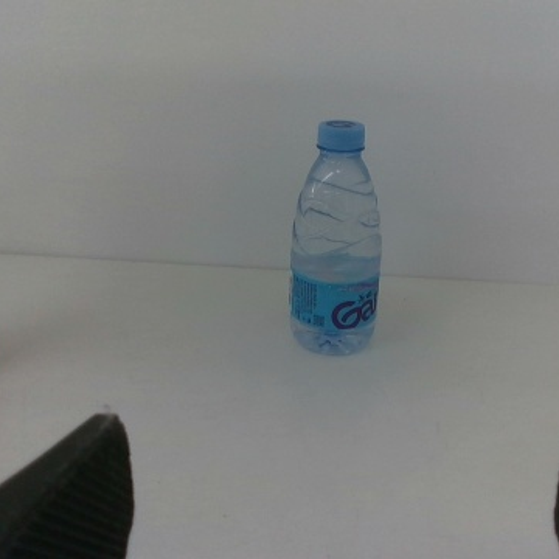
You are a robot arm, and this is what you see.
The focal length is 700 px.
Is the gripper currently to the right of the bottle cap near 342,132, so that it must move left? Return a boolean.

False

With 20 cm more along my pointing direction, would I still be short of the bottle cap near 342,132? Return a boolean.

True

